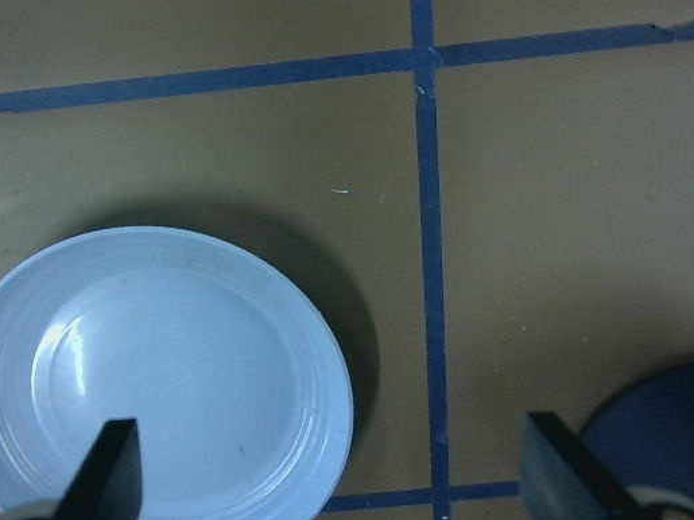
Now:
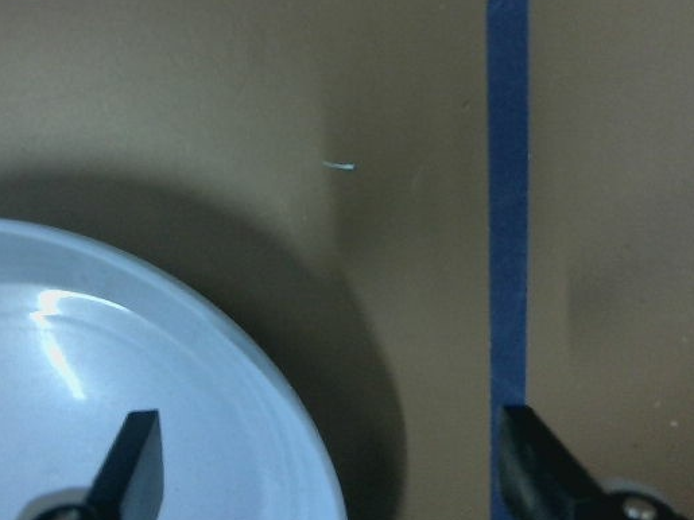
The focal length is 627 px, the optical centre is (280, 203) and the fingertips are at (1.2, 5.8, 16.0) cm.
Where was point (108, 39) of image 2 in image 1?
[211, 124]
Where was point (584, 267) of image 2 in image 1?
[471, 243]
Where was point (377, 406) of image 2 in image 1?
[362, 329]
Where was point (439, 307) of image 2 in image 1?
[396, 268]
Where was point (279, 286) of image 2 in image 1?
[307, 260]
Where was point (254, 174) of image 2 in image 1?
[292, 197]
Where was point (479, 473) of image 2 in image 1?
[420, 366]
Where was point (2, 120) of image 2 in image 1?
[144, 171]
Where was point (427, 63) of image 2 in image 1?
[386, 136]
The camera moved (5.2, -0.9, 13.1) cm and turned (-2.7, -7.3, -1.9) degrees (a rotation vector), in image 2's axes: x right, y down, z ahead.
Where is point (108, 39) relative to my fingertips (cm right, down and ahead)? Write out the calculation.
Match in image 1: (211, 124)
Lens distortion: small
Corrected for the turn = (211, 124) rotated by (2.7, 7.3, 1.9) degrees = (294, 93)
Parallax in x = 294 - 108 = 186 px
Pixels from centre = 294 - 280 = 14 px
Depth = (focal length * move right - pixels from centre * move ahead) / parallax = (627 * 5.2 - 14 * 13.1) / 186 = (3260.4 - 183.4) / 186 = 3077 / 186 = 16.5 cm
Right of the camera = (x - centre x) * depth / focal length = (108 - 280) * 16.5 / 627 = -4.5 cm
Down from the camera = (y - centre y) * depth / focal length = (39 - 203) * 16.5 / 627 = -4.3 cm
From the fingertips = (right, down, depth) - fingertips = (-4.5, -4.3, 16.5) - (1.2, 5.8, 16.0) = (-5.7, -10.1, 0.5) cm
Between the fingers? no
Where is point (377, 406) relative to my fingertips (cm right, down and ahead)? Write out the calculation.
Match in image 1: (362, 329)
Lens distortion: small
Corrected for the turn = (362, 329) rotated by (2.7, 7.3, 1.9) degrees = (440, 305)
Parallax in y = 305 - 406 = -101 px
Pixels from centre = 305 - 203 = 102 px
Depth = (focal length * move down - pixels from centre * move ahead) / parallax = (627 * (-0.9) - 102 * 13.1) / (-101) = (-564.3 - 1336.2) / (-101) = -1900.5 / (-101) = 18.8 cm
Right of the camera = (x - centre x) * depth / focal length = (377 - 280) * 18.8 / 627 = 2.9 cm
Down from the camera = (y - centre y) * depth / focal length = (406 - 203) * 18.8 / 627 = 6.1 cm
From the fingertips = (right, down, depth) - fingertips = (2.9, 6.1, 18.8) - (1.2, 5.8, 16.0) = (1.7, 0.3, 2.8) cm
Between the fingers? no
